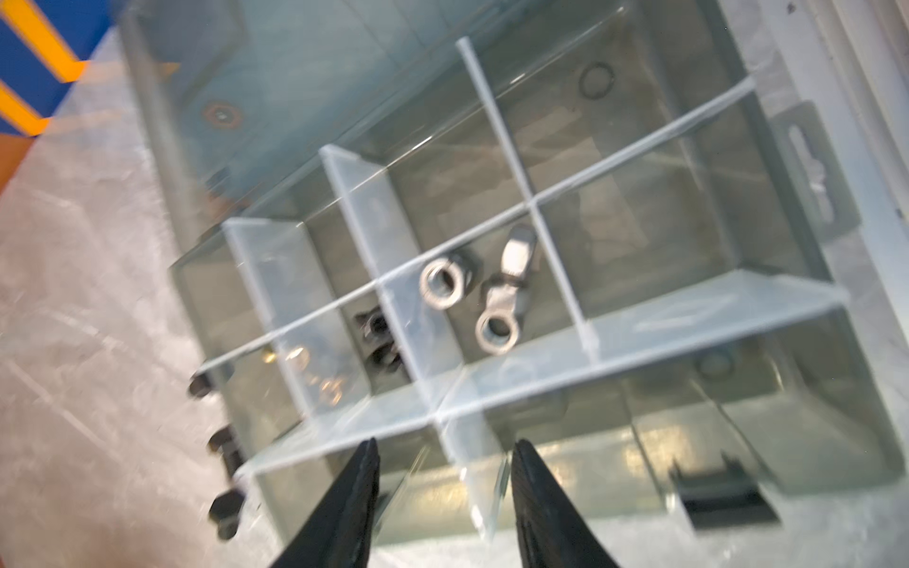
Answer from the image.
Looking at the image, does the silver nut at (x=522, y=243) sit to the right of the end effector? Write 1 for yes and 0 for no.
1
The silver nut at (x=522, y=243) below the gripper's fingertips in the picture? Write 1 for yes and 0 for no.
0.
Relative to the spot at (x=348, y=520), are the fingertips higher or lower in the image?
The fingertips are higher in the image.
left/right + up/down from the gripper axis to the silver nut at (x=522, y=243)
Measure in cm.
Shift 4.0 centimetres right and 3.1 centimetres up.
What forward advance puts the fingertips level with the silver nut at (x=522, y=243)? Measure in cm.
Still 8.3 centimetres.
